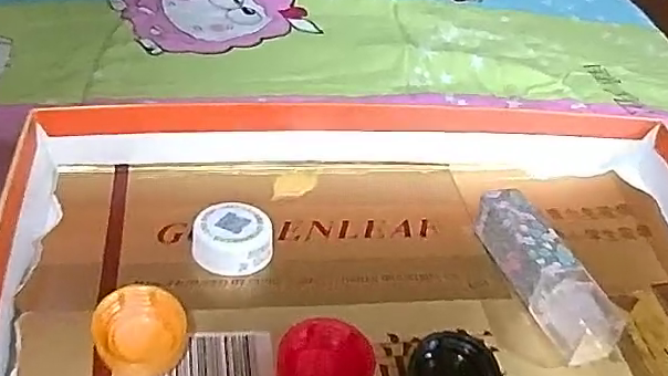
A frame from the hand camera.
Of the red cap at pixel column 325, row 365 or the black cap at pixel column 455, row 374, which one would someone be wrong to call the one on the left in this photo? The black cap
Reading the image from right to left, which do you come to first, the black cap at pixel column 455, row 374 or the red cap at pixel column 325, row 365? The black cap
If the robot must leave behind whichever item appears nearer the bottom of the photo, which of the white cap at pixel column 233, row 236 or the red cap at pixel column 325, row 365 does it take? The white cap
